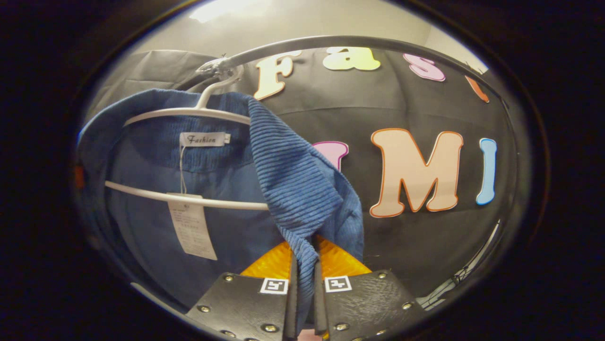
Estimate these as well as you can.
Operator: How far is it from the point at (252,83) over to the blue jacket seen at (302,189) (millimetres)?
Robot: About 751 mm.
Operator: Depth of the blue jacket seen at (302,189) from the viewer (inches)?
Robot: About 5.1 in.
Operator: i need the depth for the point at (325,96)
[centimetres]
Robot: About 47.4 cm.
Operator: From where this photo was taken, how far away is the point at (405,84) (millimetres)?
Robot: About 369 mm.
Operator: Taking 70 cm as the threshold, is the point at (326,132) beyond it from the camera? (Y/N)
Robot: N.
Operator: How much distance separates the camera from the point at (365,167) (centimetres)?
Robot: About 43.9 cm.
